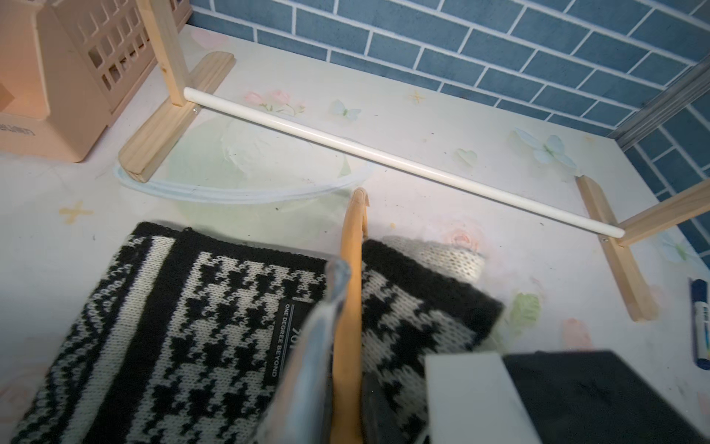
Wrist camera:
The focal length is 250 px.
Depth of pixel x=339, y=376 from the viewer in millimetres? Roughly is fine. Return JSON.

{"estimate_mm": 78}

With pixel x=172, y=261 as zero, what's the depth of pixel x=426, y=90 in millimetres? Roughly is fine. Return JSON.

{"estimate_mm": 251}

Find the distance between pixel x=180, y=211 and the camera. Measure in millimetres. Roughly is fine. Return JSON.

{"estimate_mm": 231}

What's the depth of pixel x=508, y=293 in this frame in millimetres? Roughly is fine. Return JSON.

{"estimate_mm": 278}

